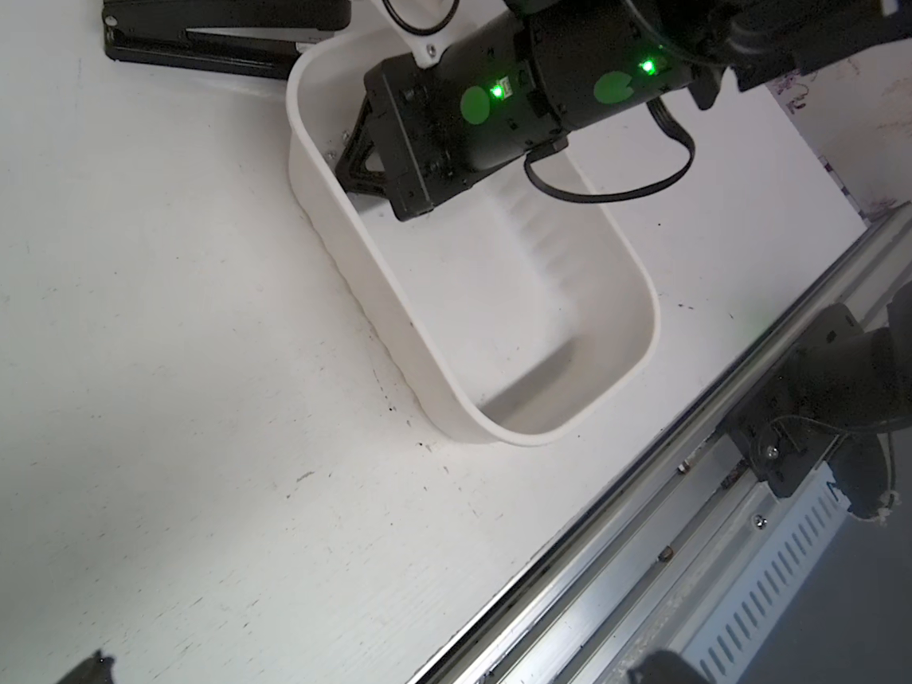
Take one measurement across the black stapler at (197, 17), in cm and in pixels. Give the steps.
Actual size: about 14.5 cm
Edge pixels: (102, 15), (349, 21)
Size in the image = sqrt((349 - 102)^2 + (21 - 15)^2) = 247 px
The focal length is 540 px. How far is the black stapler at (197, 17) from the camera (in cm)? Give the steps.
Distance = focal length * actual size / size in the image = 540 * 14.5 / 247 = 31.7 cm
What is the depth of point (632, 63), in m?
0.193
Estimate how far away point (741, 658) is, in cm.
35.7
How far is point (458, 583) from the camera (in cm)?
31.2
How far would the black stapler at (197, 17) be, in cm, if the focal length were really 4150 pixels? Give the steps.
Distance = focal length * actual size / size in the image = 4150 * 14.5 / 247 = 243.6 cm
